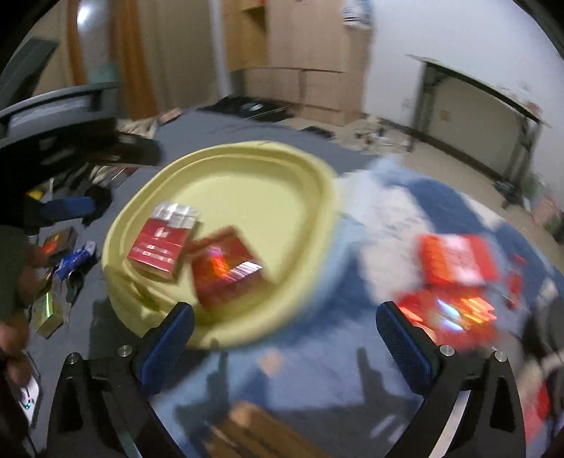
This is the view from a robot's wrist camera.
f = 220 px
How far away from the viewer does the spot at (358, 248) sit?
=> roughly 10.0 in
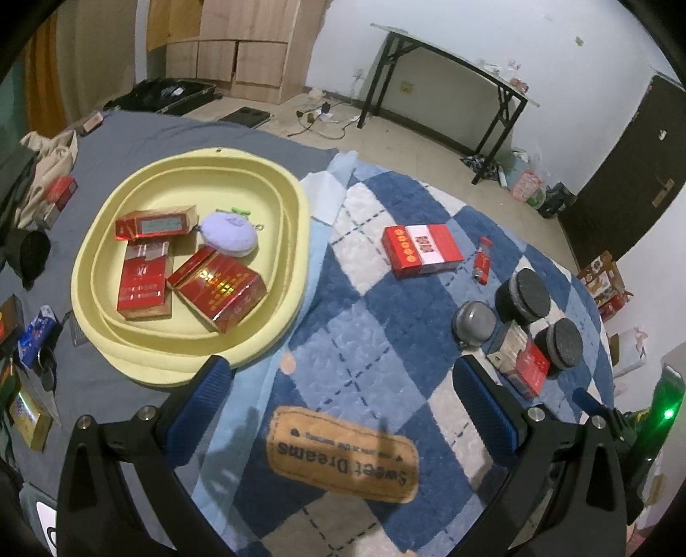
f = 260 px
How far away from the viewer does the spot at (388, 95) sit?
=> roughly 58.7 in
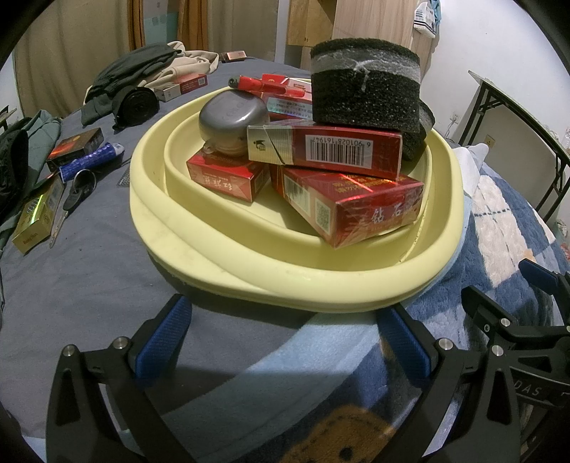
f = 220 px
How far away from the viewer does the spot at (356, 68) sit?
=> roughly 2.9 in
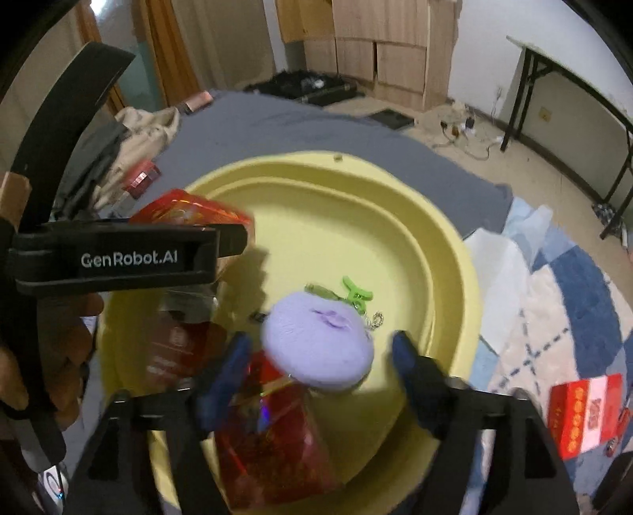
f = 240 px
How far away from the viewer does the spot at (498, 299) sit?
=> roughly 6.5 in
